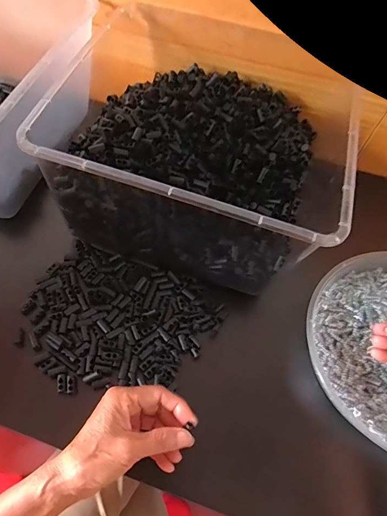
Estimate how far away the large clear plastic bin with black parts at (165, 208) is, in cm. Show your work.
Opposite edges: (22, 123), (352, 223)
True size ≈ 42.8 cm
Size in the image = √((352 − 22)² + (223 − 123)²) = 345 px
Focal length ≈ 350 px
Depth = focal length × true size / size in the image = 350 × 42.8 / 345 = 43.4 cm
